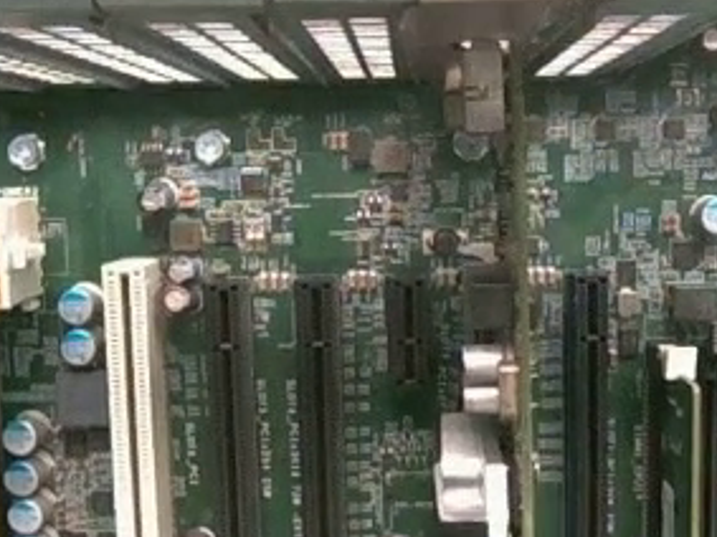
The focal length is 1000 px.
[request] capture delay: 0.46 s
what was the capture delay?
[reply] The capture delay was 0.46 s.
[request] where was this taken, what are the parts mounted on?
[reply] It looks like the inside of a computer case, with the parts mounted on a green circuit board.
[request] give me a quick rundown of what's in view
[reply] It's a close view of a green motherboard with one cream slot, several black slots and lots of small components, including blue-topped capacitors. A circuit board seen edge-on stands up right of centre, with silvery cylindrical parts beside it. Along the top is a metal panel with bright slotted openings.
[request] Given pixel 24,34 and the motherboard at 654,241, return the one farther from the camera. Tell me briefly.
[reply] That's the motherboard at 654,241.
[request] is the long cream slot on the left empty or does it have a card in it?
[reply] It's empty, with no card plugged in.
